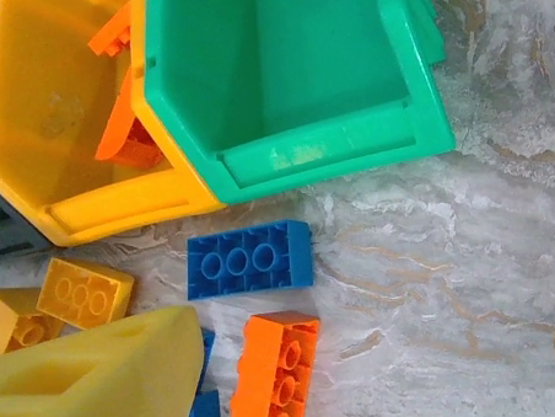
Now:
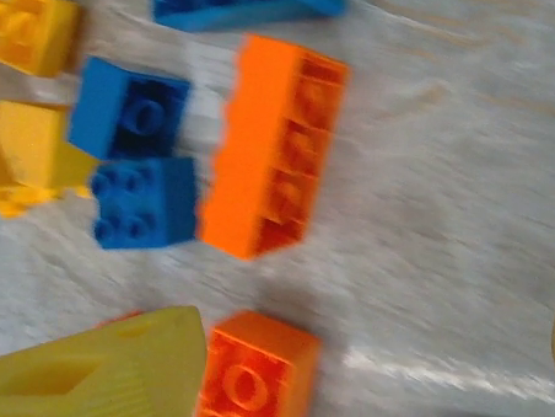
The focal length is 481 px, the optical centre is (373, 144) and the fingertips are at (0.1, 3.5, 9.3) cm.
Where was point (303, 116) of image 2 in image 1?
[290, 363]
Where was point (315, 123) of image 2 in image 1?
[299, 362]
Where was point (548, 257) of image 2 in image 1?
out of view
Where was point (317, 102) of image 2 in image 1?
[299, 351]
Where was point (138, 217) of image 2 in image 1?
out of view
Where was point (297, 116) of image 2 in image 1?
[285, 364]
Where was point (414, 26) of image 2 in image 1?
[358, 291]
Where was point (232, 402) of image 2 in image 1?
out of view
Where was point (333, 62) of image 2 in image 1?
[308, 318]
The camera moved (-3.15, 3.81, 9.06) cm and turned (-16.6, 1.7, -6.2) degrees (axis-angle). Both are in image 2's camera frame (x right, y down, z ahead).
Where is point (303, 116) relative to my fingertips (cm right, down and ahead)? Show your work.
Match in image 1: (290, 363)
Lens distortion: small
With the camera's turn undone = (290, 363) rotated by (16.6, -1.7, 6.2) degrees = (268, 202)
Parallax in y = 202 - 116 = 86 px
Pixels from centre = 202 - 144 = 58 px
Depth = (focal length · move down - pixels from centre · move ahead) / parallax = (481 · 3.81 - 58 · 9.06) / 86 = (1832.61 - 525.48) / 86 = 1307.13 / 86 = 15.2 cm
Right of the camera = (x - centre x) · depth / focal length = (303 - 373) · 15.2 / 481 = -2.2 cm
Down from the camera = (y - centre y) · depth / focal length = (116 - 144) · 15.2 / 481 = -0.9 cm
From the fingertips = (right, down, depth) - fingertips = (-2.2, -0.9, 15.2) - (0.1, 3.5, 9.3) = (-2.3, -4.4, 5.9) cm
Would the fingertips close on that exact spot? no
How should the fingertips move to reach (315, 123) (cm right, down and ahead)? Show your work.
Match in image 1: (299, 362)
Lens distortion: small
With the camera's turn undone = (299, 362) rotated by (16.6, -1.7, 6.2) degrees = (276, 202)
Parallax in y = 202 - 123 = 79 px
Pixels from centre = 202 - 144 = 58 px
Depth = (focal length · move down - pixels from centre · move ahead) / parallax = (481 · 3.81 - 58 · 9.06) / 79 = (1832.61 - 525.48) / 79 = 1307.13 / 79 = 16.5 cm
Right of the camera = (x - centre x) · depth / focal length = (315 - 373) · 16.5 / 481 = -2.0 cm
Down from the camera = (y - centre y) · depth / focal length = (123 - 144) · 16.5 / 481 = -0.7 cm
From the fingertips = (right, down, depth) - fingertips = (-2.0, -0.7, 16.5) - (0.1, 3.5, 9.3) = (-2.1, -4.2, 7.2) cm
Would the fingertips close on that exact spot? no
